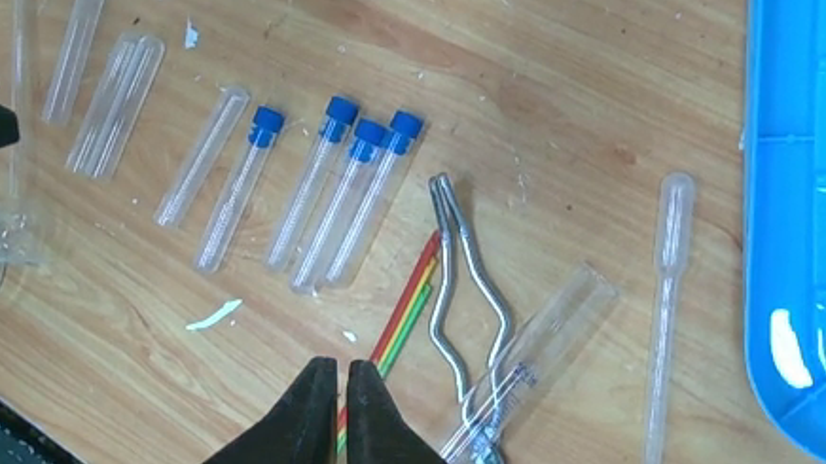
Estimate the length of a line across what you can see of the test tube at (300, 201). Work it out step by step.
Physical size ≈ 8.6 cm
Edges: (270, 268), (347, 99)
Apparent size = sqrt((347 - 270)^2 + (268 - 99)^2) = 186 px
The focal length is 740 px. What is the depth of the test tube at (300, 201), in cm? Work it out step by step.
Depth = focal length * physical size / apparent size = 740 * 8.6 / 186 = 34.2 cm
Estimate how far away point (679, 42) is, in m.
0.29
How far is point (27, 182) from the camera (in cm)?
39.7
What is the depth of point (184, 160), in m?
0.36
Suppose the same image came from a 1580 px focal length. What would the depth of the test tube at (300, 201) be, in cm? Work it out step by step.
Depth = focal length * physical size / apparent size = 1580 * 8.6 / 186 = 73.1 cm
